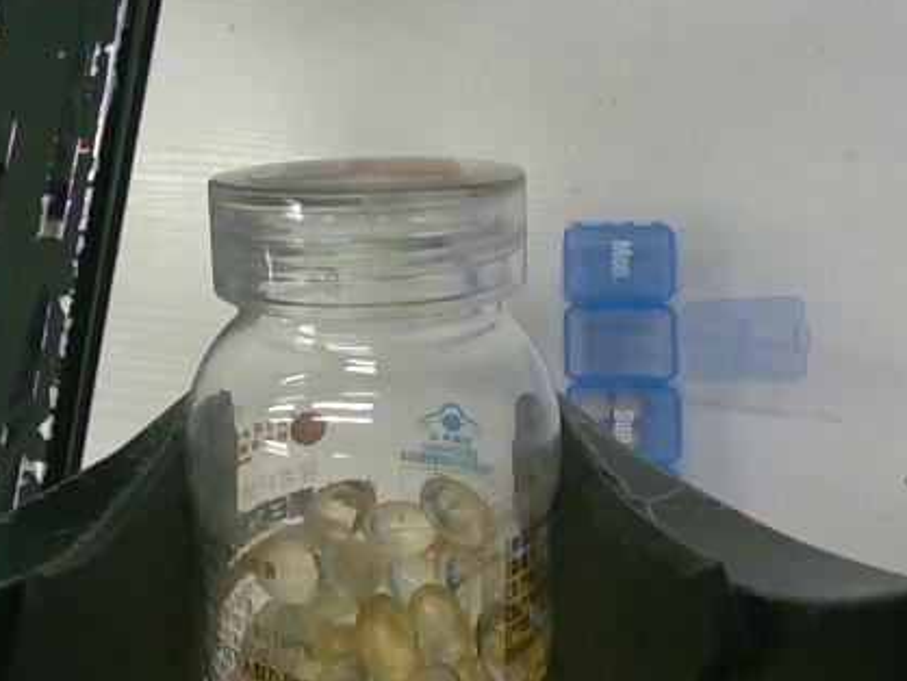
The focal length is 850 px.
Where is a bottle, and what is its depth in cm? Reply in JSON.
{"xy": [374, 415], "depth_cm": 9.5}
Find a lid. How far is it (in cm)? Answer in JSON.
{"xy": [741, 339], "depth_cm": 28.4}
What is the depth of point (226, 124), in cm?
34.5
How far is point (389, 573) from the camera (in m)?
0.096
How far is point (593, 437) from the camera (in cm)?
11.4
